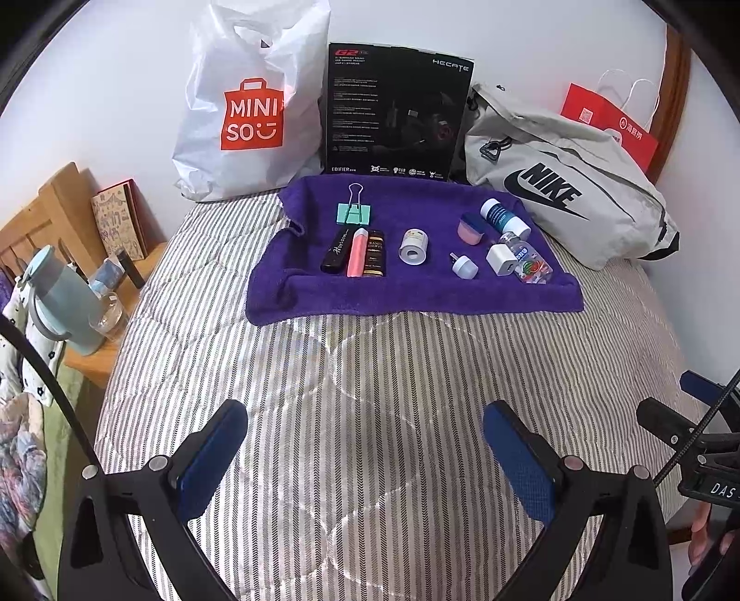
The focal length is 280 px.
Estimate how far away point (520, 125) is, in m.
0.301
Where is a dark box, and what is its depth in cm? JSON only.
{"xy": [373, 253], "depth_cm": 30.5}
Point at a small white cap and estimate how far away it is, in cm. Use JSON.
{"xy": [464, 266], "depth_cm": 29.1}
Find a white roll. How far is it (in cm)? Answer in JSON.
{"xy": [413, 247], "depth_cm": 29.5}
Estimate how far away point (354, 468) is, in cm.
19.3
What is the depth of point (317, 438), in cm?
20.6
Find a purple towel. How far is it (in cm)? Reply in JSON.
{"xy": [416, 296], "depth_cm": 26.5}
